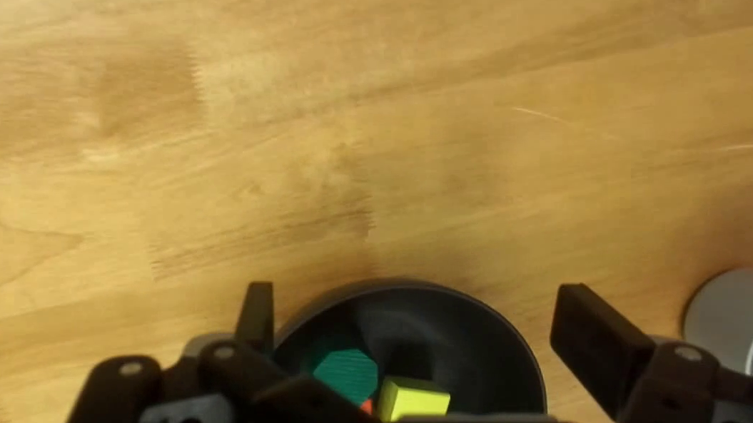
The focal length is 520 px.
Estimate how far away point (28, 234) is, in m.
0.296
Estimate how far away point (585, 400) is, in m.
0.365
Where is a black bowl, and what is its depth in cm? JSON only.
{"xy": [433, 335], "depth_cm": 32.1}
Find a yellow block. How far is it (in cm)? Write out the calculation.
Pixel: (411, 396)
Endpoints: (379, 399), (450, 399)
Span in the image = 450 - 379 = 71 px
Actual span ≈ 4.1 cm
Distance from the camera = focal length * actual span / span in the image = 520 * 4.1 / 71 = 30.0 cm
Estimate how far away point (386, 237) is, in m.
0.319
